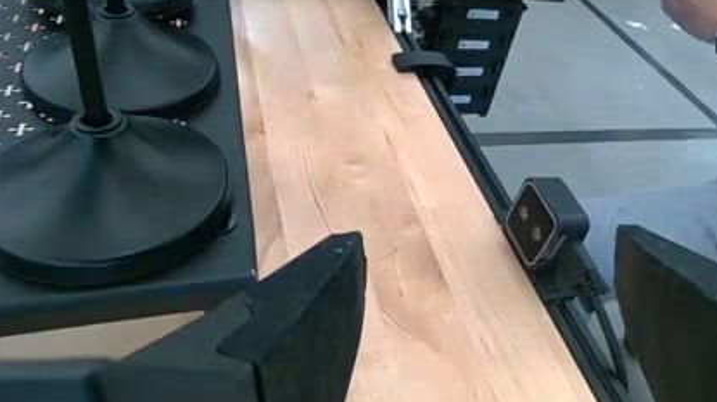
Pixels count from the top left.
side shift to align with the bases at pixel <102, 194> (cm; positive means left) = 10.5
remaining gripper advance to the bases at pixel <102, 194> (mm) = 44
